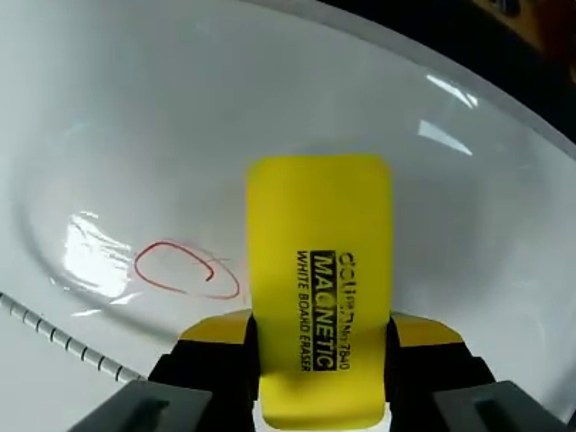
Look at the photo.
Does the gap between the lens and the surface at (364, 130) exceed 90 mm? yep
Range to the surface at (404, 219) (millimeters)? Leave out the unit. 155
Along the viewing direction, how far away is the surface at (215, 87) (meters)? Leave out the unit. 0.141
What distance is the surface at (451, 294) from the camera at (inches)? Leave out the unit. 6.4
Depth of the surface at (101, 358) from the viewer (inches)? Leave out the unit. 5.5
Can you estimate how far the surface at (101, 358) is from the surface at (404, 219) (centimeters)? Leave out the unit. 19.6
